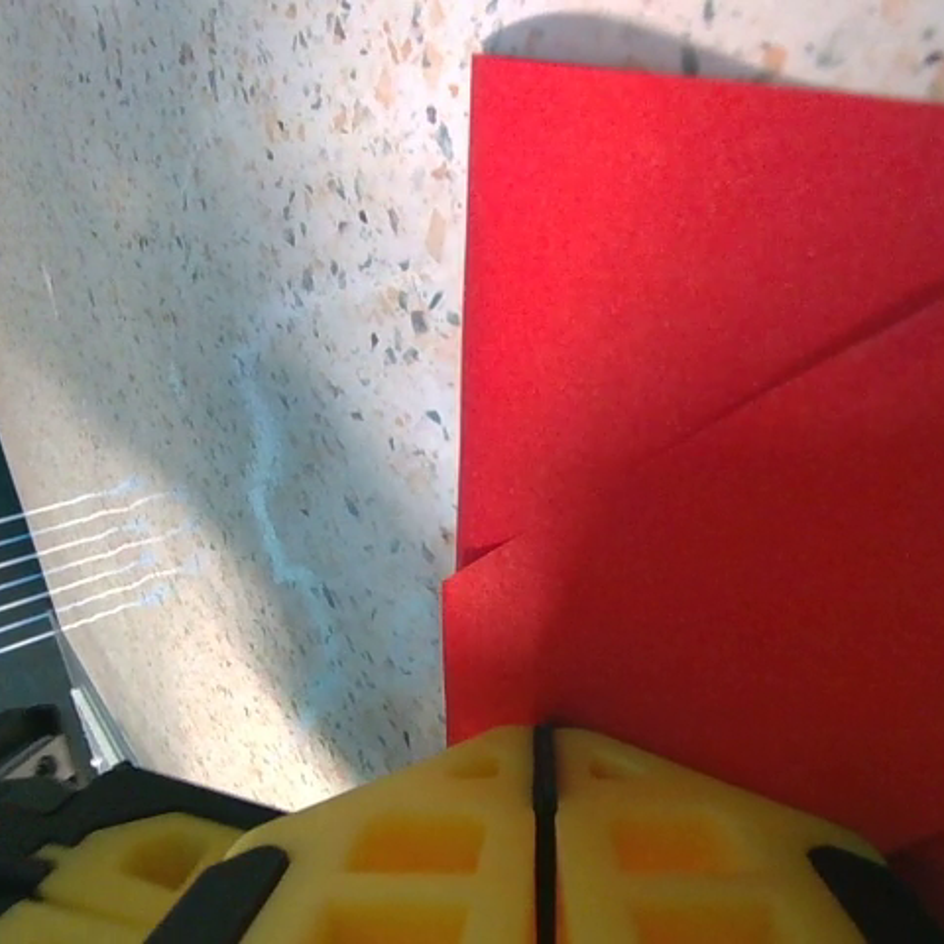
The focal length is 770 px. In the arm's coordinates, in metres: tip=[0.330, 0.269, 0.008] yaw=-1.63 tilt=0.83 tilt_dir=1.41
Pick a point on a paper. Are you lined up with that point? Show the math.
Paper: pixel (789, 453)
Going straight down, the gripper lands at: (562, 755)
Error right in the image: about 0.027 m
Error up in the image: about 0.048 m
Image right, in the arm's axes = (cos(yaw), sin(yaw)) = (cos(-1.63), sin(-1.63)) = (-0.059, -0.998)
Image up, in the arm's axes = (-sin(yaw), cos(yaw)) = (0.998, -0.059)
Move = error right * image right + error up * image up = 0.027 * (-0.059, -0.998) + 0.048 * (0.998, -0.059) = (0.046, -0.030) m
Target = tip + move = (0.330, 0.269) + (0.046, -0.030) = (0.376, 0.239) m
Length of the move = sqrt(0.046^2 + (-0.030)^2) = 0.055 m
Lined up (within 0.02 m)? 0.055 >= 0.02, so no
